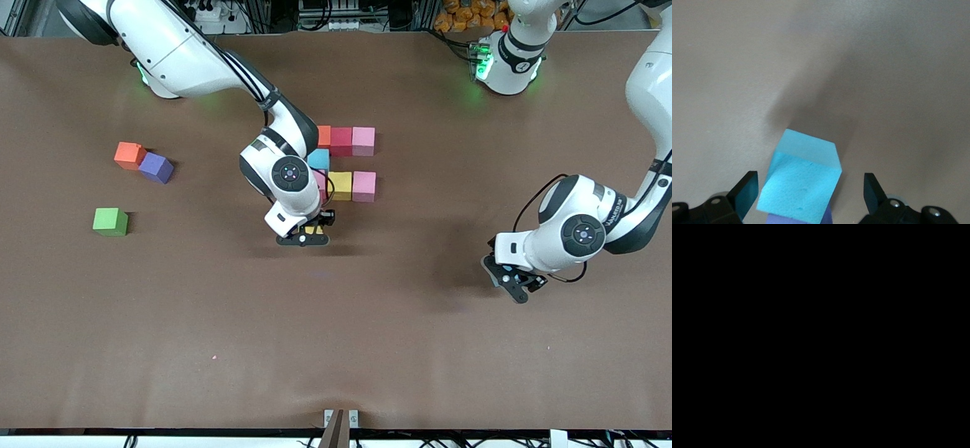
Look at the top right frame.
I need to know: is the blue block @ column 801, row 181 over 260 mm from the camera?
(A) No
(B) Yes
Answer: (A)
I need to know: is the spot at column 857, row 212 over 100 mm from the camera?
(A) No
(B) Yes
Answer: (B)
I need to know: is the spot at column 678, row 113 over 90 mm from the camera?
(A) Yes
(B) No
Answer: (A)
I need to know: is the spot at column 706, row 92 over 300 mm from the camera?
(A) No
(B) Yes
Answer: (A)
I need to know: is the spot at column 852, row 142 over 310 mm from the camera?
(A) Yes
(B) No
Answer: (B)
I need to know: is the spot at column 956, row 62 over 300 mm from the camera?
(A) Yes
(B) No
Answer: (B)
